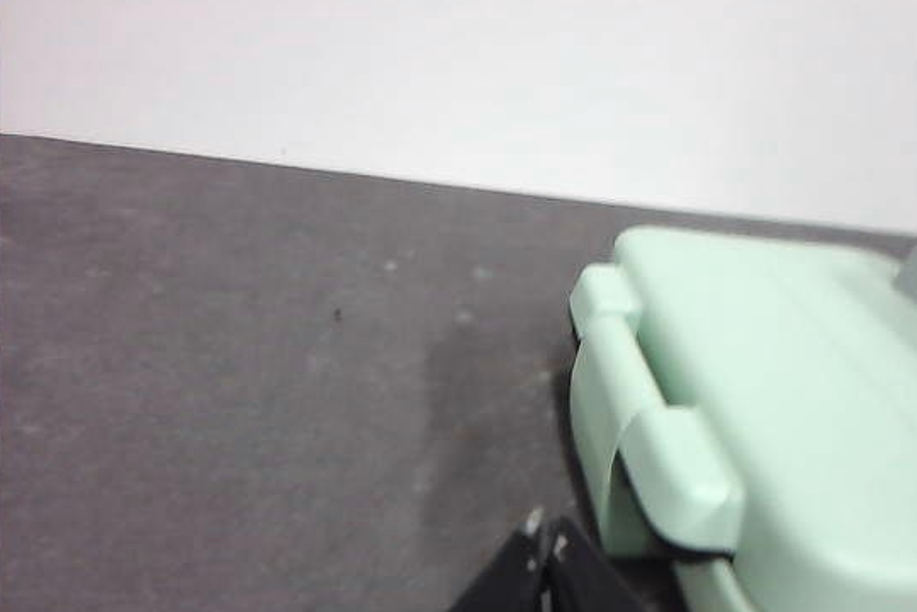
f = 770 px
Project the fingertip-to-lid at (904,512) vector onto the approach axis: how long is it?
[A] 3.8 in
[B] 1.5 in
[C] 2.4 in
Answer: A
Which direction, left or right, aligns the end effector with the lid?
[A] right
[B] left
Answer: A
